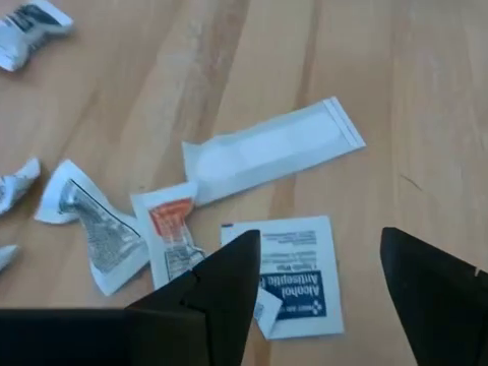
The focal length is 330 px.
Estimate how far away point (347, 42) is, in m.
0.203
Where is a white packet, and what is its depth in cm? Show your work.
Position in the image: (247, 158)
Edge pixels: (187, 175), (349, 119)
Apparent size = sqrt((349 - 187)^2 + (175 - 119)^2) = 171 px
Actual size: about 8.9 cm
Distance = focal length * actual size / apparent size = 330 * 8.9 / 171 = 17.2 cm
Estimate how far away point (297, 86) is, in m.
0.187
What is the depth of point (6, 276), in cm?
13.8
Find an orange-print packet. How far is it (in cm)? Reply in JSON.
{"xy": [163, 206], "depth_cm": 15.0}
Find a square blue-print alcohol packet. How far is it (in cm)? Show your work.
Position in the image: (299, 278)
Edge pixels: (275, 219), (288, 336)
Apparent size = sqrt((288 - 275)^2 + (336 - 219)^2) = 118 px
Actual size: about 4.9 cm
Distance = focal length * actual size / apparent size = 330 * 4.9 / 118 = 13.7 cm
